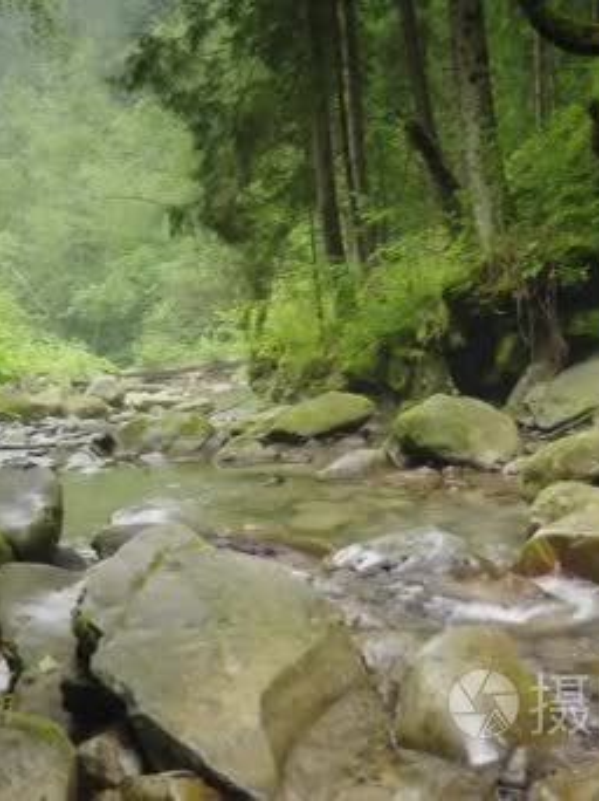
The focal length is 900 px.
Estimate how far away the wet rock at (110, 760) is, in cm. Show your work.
Edge pixels: (82, 778), (140, 754)
Real size ~ 24.0 cm
Apparent size = sqrt((140 - 82)**2 + (778 - 754)**2) = 63 px
Distance from the camera = focal length * real size / apparent size = 900 * 24.0 / 63 = 342.9 cm
